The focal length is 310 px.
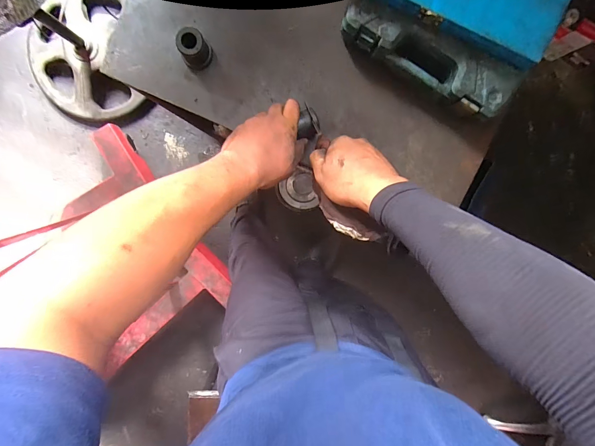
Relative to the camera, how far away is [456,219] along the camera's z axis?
0.978 feet

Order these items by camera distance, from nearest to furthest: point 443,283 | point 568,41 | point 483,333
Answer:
point 483,333 < point 443,283 < point 568,41

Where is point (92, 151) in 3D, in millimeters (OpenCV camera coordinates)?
(-862, -303, 1313)

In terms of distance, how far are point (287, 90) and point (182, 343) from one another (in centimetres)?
125.1

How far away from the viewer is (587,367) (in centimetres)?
20.6

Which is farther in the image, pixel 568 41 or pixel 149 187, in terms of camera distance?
pixel 568 41

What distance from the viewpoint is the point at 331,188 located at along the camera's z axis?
39.9cm

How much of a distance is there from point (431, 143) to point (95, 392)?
0.533 meters

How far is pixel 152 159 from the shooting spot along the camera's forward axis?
1.304 m

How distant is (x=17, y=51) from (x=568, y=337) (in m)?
1.818

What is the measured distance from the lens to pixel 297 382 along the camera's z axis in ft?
0.881

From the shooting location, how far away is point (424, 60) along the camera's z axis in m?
0.464

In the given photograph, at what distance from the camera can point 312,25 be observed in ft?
1.598

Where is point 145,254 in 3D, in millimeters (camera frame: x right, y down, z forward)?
(-118, 24, 242)

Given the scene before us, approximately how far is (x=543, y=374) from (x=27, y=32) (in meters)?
1.821

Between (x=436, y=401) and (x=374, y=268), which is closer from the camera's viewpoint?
(x=436, y=401)

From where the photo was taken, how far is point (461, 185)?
537 mm

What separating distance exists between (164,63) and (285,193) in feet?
2.225

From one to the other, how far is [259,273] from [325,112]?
0.363 meters

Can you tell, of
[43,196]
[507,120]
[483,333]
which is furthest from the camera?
[507,120]

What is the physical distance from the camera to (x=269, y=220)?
1.317 metres

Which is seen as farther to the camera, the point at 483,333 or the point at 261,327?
the point at 261,327

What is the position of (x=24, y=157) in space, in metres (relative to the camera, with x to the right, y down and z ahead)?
(-1.148, -0.275, 1.312)
